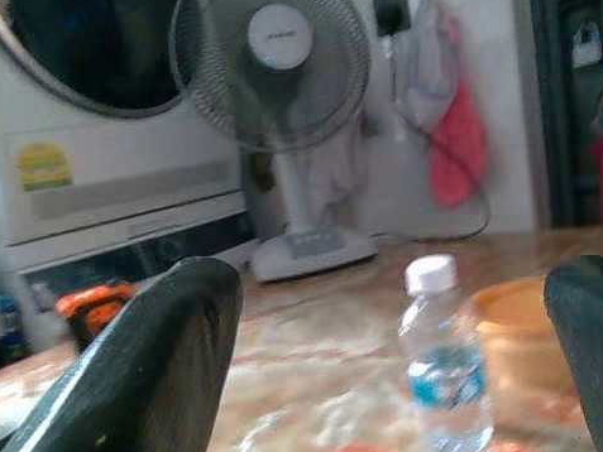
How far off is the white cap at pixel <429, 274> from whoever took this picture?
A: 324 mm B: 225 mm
A
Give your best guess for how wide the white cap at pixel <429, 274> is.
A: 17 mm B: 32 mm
B
